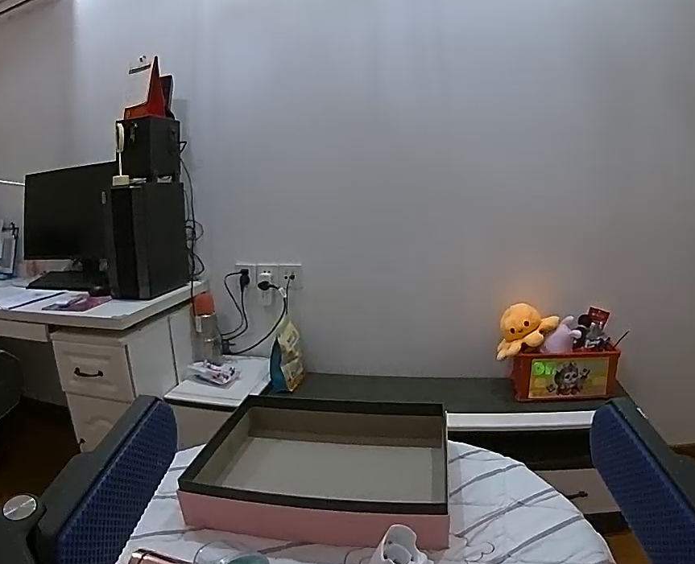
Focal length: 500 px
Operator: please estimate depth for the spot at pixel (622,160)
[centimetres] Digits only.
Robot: 142.6
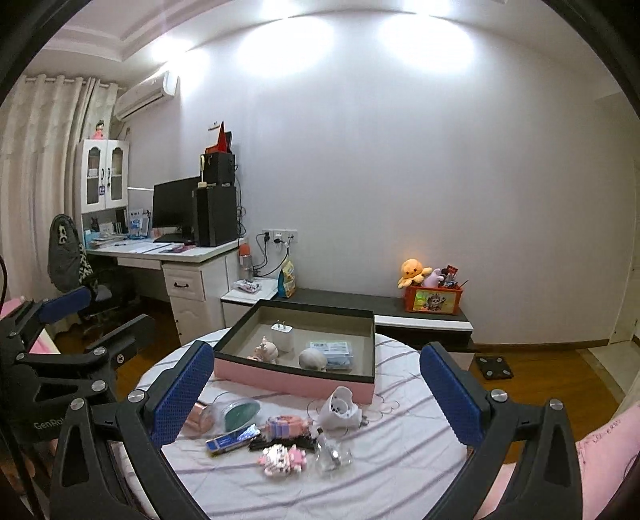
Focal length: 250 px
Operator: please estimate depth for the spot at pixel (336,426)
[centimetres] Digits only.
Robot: 28.9
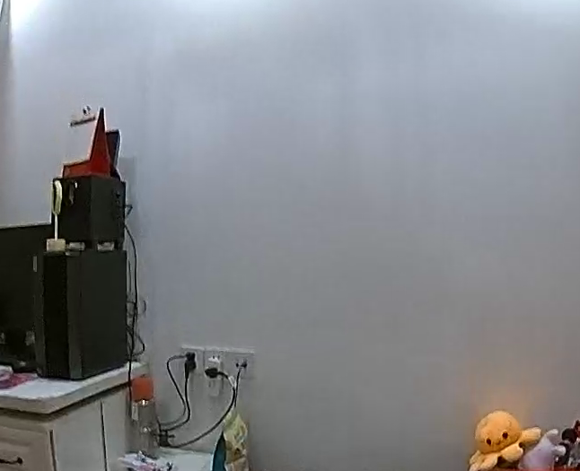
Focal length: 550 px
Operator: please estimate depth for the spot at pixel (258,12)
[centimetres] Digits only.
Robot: 173.1
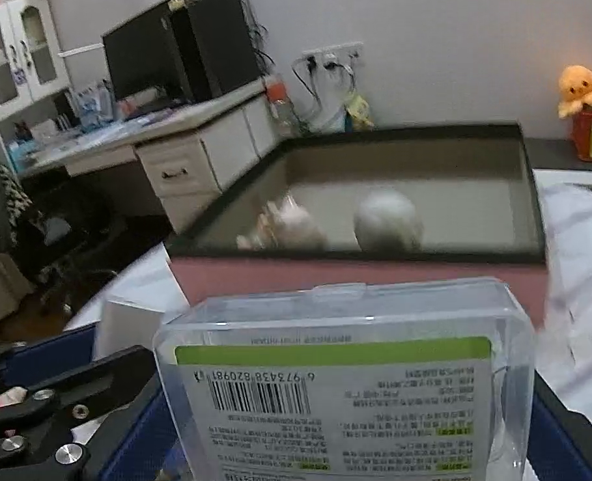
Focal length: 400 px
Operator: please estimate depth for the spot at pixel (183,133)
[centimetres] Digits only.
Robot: 119.8
